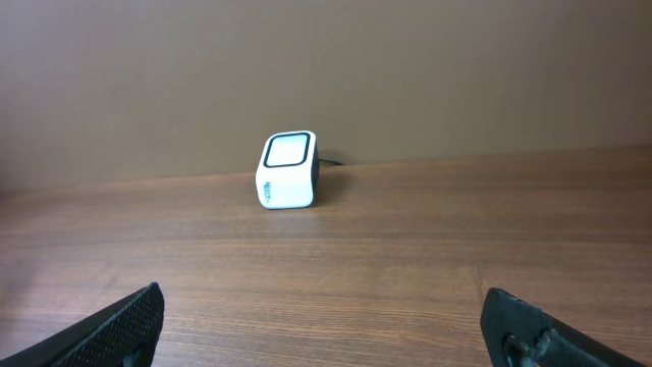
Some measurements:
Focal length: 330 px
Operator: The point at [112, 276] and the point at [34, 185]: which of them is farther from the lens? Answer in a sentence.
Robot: Of the pair the point at [112, 276] and the point at [34, 185], the one farther out is the point at [34, 185].
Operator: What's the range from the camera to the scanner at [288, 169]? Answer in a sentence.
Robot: The range from the camera to the scanner at [288, 169] is 19.8 in.
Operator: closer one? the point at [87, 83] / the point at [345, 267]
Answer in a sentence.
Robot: Of the point at [345, 267] and the point at [87, 83], the one nearer the lens is the point at [345, 267].
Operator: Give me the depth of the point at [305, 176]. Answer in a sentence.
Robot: Seen from the camera, the point at [305, 176] lies at a depth of 19.5 in.
